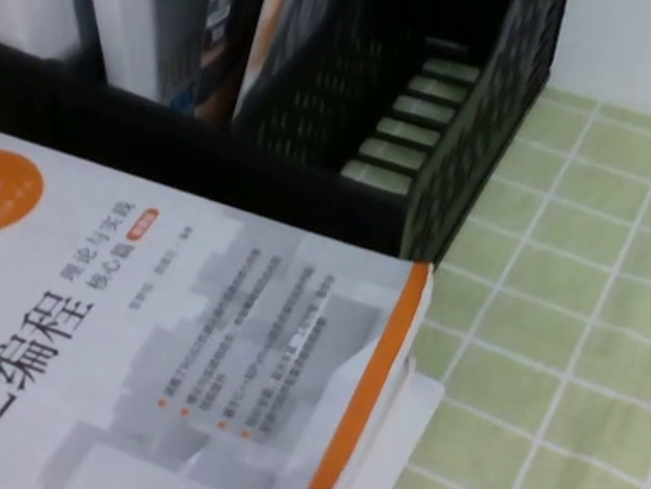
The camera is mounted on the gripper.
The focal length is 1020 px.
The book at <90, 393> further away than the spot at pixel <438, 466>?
No.
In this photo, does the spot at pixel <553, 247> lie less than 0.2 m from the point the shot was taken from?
No.
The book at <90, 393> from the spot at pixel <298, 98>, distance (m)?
0.185
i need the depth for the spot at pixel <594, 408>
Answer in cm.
42.2
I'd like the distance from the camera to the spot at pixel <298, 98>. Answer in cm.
45.7
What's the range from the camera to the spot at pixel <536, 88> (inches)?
22.2
